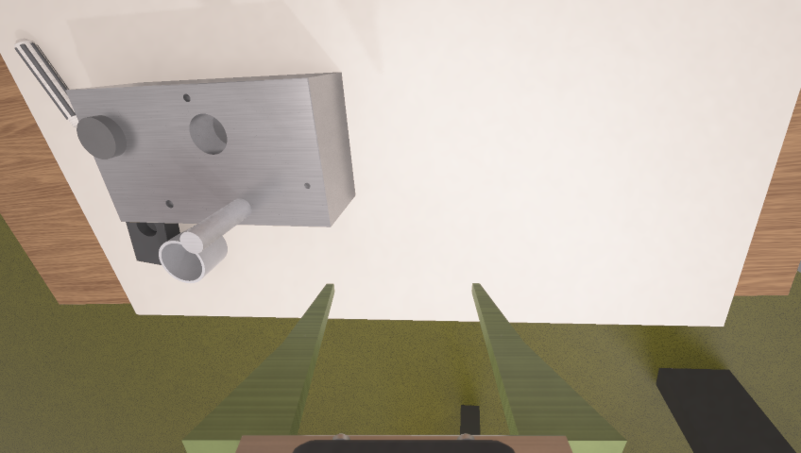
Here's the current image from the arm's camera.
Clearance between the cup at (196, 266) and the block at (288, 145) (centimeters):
3.1 cm
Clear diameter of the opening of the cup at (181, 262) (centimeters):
4.1 cm
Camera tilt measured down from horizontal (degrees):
62°
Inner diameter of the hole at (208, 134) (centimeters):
2.8 cm
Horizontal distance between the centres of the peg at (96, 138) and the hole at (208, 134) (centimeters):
8.1 cm
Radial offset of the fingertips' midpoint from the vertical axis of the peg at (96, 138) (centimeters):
23.3 cm
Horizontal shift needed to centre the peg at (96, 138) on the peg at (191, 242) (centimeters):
10.7 cm
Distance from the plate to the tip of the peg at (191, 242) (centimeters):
5.5 cm
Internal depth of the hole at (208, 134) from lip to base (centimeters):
2.6 cm
